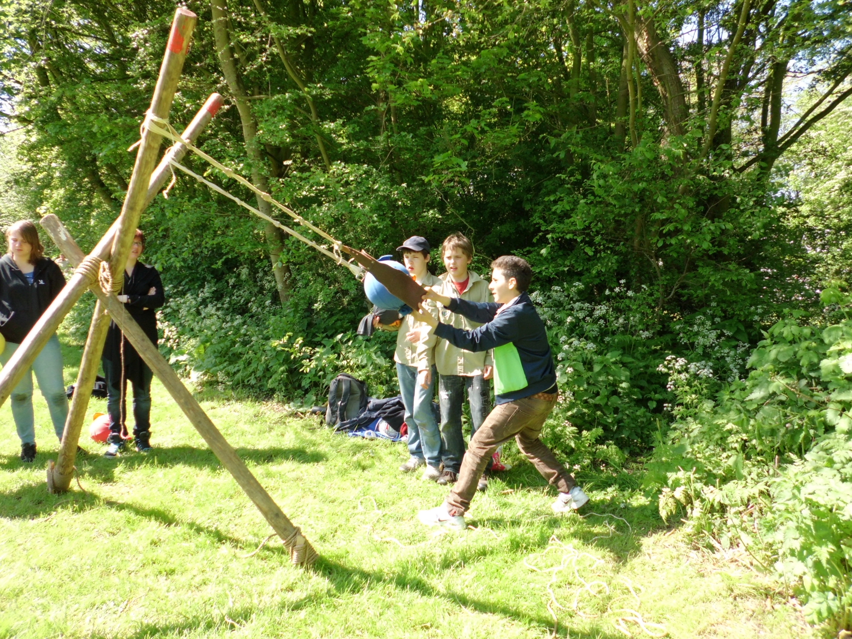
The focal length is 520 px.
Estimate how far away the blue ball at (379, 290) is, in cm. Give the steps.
Edges: (387, 255), (387, 310)
Real size ≈ 35.0 cm
Size in pixels = 310 − 255 = 55 px
Distance = focal length × real size ÷ size in pixels = 520 × 35.0 ÷ 55 = 330.9 cm
